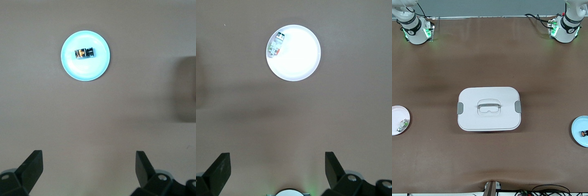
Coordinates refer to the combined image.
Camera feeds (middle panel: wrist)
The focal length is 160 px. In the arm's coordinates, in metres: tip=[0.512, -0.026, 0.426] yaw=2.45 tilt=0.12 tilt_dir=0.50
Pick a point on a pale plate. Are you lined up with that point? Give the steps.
Pale plate: pixel (299, 59)
Where the gripper would land: (289, 87)
Error right in the image ≈ 0.035 m
Error up in the image ≈ 0.097 m
Image right, in the arm's axes = (cos(yaw), sin(yaw)) = (cos(2.45), sin(2.45)) = (-0.770, 0.638)
Image up, in the arm's axes = (-sin(yaw), cos(yaw)) = (-0.638, -0.770)
Move = error right × image right + error up × image up = 0.035 × (-0.770, 0.638) + 0.097 × (-0.638, -0.770) = (-0.089, -0.052) m
New position = tip + move = (0.512, -0.026) + (-0.089, -0.052) = (0.423, -0.078) m
Distance to move = √((-0.089)² + (-0.052)²) = 0.103 m
Lined up (within 0.02 m)? 0.103 ≥ 0.02, so no
